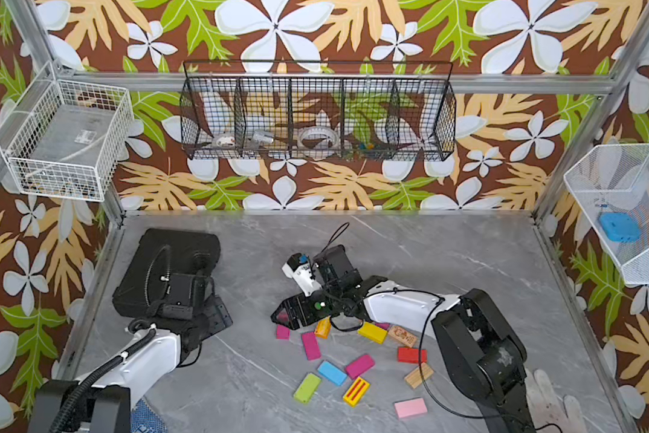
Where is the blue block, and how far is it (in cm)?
(335, 375), 92.2 cm
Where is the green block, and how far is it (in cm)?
(303, 393), 90.2 cm
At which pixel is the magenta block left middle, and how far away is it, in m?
(310, 342), 0.982 m
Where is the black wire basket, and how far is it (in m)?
(268, 110), 0.990 m
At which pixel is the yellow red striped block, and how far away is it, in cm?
(357, 390), 90.1 cm
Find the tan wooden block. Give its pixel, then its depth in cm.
(414, 378), 92.1 cm
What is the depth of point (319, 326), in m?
0.99
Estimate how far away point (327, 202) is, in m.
1.25
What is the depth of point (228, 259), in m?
1.14
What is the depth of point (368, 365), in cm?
95.0
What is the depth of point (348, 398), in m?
0.89
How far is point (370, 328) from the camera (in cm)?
99.0
